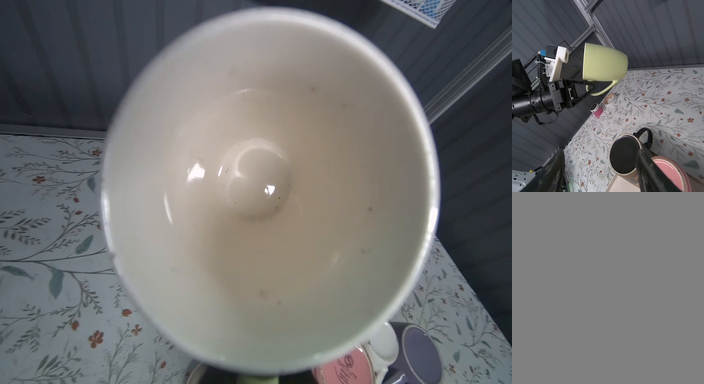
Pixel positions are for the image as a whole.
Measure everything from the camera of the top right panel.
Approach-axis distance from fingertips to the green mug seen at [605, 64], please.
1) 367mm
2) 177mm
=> 2
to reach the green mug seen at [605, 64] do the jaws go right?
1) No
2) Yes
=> 2
